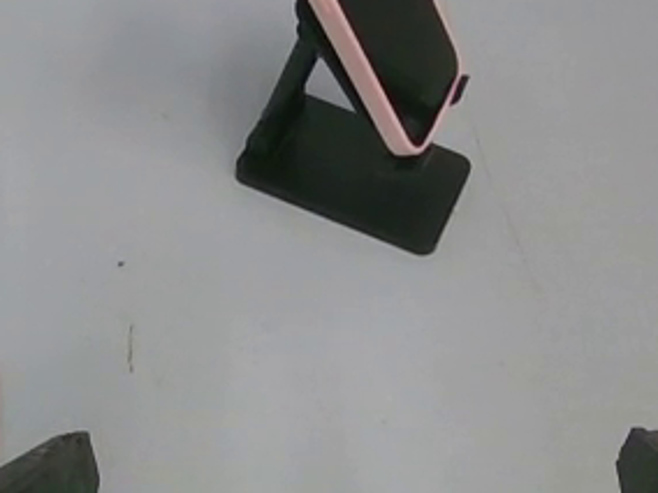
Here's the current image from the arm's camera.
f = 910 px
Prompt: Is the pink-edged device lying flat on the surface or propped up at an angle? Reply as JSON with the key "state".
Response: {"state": "propped up at an angle"}

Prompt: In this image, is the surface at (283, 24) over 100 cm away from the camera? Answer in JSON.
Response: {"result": false}

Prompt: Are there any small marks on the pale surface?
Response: Yes, there are a few small marks on it.

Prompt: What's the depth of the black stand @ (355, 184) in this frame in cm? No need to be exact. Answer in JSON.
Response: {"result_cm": 48}

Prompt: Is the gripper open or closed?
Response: Open

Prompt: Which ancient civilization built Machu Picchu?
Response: The Inca

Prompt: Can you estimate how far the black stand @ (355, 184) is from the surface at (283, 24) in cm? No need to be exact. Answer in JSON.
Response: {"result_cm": 13}

